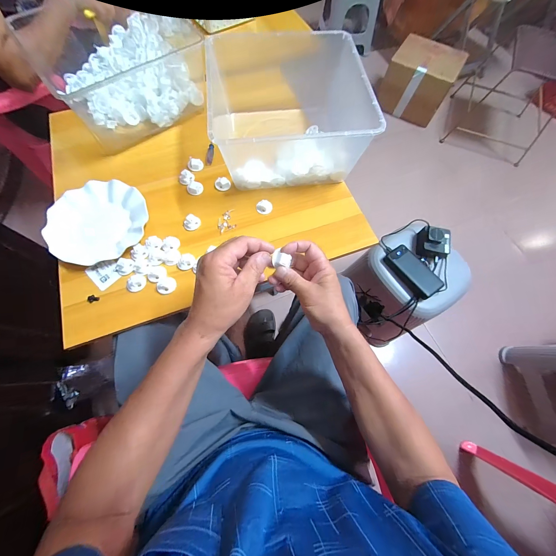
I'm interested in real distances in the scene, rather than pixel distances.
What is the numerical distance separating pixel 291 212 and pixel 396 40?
1952mm

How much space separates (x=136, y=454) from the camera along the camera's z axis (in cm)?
25.4

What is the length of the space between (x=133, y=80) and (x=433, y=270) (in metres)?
0.907

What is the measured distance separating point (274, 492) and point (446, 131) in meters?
1.708

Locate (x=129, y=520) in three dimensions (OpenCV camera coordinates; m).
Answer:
(-0.153, 0.250, 0.253)

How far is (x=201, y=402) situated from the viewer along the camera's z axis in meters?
0.470

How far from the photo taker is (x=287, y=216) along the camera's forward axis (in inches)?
20.58

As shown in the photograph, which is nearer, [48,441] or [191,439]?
[191,439]

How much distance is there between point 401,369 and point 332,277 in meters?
0.947

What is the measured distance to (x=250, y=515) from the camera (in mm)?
245

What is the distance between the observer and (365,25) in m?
1.450

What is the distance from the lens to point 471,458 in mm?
796

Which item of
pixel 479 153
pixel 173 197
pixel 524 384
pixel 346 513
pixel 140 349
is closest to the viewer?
pixel 346 513

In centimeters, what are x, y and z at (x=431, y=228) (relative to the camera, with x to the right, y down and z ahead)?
(42.3, -13.6, 67.5)

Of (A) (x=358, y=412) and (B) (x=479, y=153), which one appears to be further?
(B) (x=479, y=153)

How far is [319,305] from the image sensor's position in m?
0.322

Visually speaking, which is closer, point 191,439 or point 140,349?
point 191,439

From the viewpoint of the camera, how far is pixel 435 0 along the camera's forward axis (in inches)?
53.73

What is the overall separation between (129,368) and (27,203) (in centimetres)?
121.8

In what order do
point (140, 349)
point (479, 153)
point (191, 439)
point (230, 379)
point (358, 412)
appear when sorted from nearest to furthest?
point (358, 412), point (191, 439), point (140, 349), point (230, 379), point (479, 153)

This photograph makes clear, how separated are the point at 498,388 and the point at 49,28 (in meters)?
1.658

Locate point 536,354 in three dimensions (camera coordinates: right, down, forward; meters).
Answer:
(0.850, 0.250, 0.805)

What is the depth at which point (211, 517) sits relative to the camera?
25.8cm
